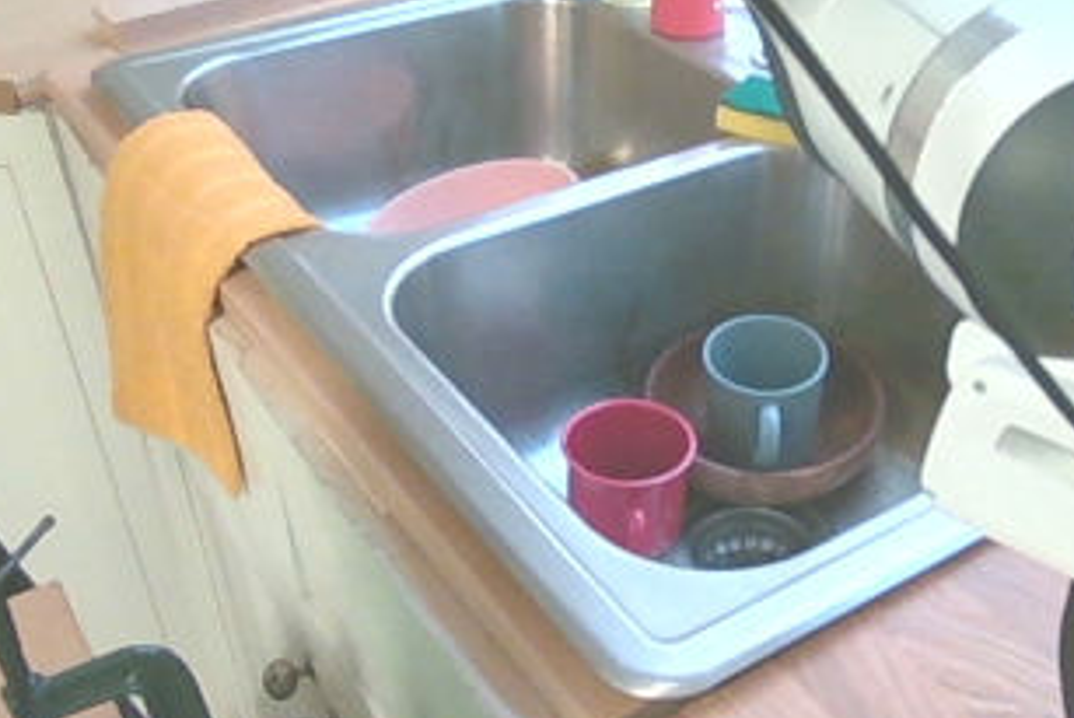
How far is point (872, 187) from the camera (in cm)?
40.2
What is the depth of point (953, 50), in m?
0.368
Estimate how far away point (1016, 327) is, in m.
0.363
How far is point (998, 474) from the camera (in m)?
0.511
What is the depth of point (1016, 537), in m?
0.517
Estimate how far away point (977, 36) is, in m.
0.365
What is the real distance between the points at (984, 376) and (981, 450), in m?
0.031
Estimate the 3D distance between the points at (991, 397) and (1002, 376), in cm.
1.0
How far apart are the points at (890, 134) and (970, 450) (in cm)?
17.1
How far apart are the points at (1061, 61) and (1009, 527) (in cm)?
22.4
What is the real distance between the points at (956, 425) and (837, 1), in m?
0.172
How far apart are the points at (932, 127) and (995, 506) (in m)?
0.199
